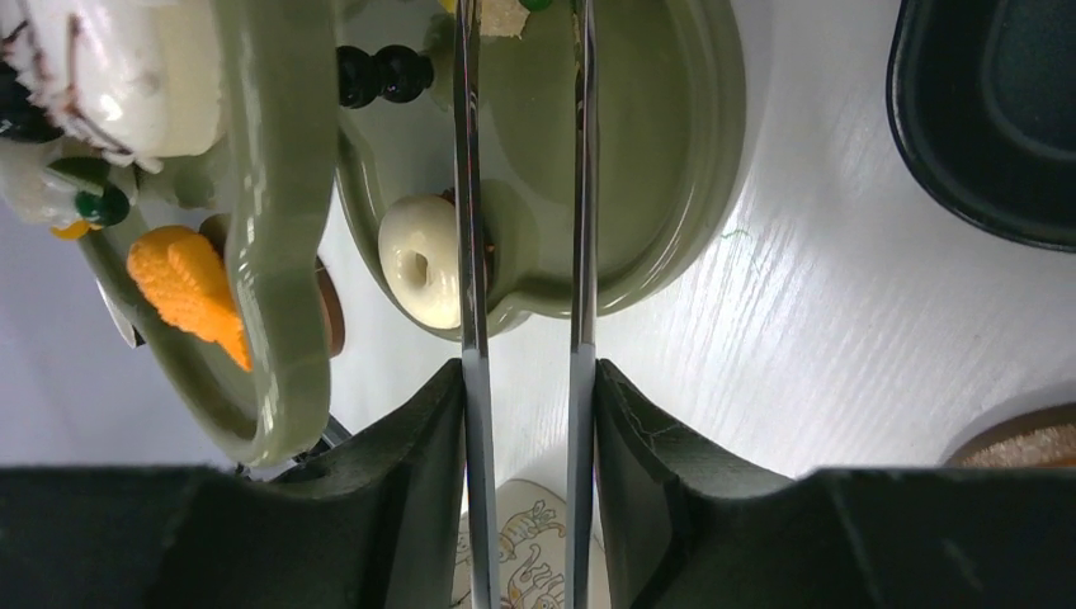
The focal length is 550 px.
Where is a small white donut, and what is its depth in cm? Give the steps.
Position in the image: (416, 234)
Edges: (416, 195), (420, 322)
Apparent size = √((420 − 416)² + (322 − 195)²) = 127 px
Actual size ≈ 6.5 cm
Depth = focal length × actual size ÷ apparent size = 550 × 6.5 ÷ 127 = 28.1 cm
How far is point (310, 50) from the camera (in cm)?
9.0
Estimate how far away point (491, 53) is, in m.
0.227
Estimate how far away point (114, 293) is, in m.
0.228
